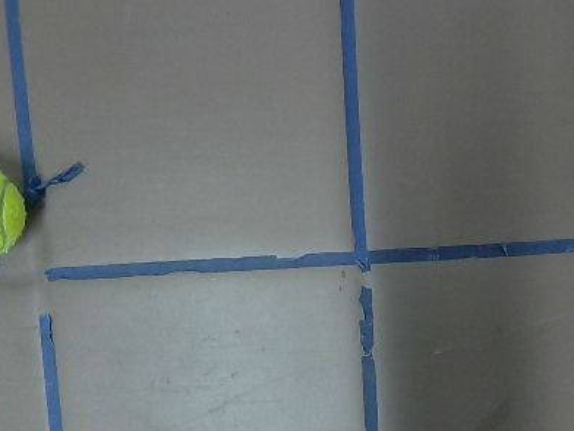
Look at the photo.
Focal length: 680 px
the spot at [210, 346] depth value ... 512 millimetres
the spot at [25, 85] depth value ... 517 millimetres
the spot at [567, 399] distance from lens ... 486 millimetres
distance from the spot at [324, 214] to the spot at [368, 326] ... 89 millimetres
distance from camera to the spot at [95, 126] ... 513 millimetres
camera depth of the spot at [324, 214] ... 499 millimetres
